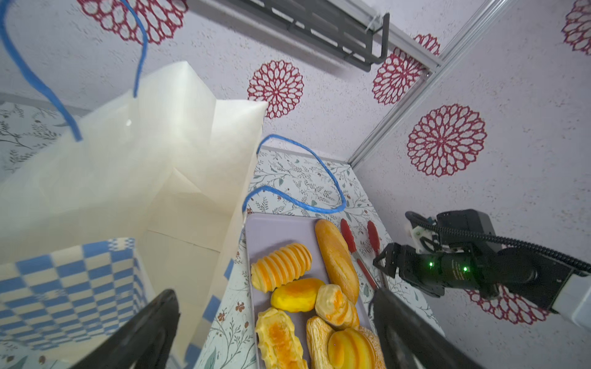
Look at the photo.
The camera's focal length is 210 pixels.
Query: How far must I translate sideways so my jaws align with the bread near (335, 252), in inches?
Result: 5.5 inches right, approximately.
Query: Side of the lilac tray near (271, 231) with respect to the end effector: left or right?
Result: I'm going with left.
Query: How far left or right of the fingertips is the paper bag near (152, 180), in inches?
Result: Approximately 7.8 inches left.
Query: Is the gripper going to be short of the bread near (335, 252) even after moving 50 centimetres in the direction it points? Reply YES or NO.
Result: NO.
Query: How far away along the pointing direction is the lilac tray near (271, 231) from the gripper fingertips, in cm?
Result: That'd be 33.9 centimetres.
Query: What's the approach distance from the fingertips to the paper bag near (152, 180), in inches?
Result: 9.6 inches.
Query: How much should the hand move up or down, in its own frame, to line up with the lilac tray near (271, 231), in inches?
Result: Move the gripper 9.3 inches down.
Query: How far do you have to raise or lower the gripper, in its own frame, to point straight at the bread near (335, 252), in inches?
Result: Move 10.5 inches down.
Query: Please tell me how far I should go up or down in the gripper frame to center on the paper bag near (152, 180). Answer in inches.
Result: It's 2.3 inches down.
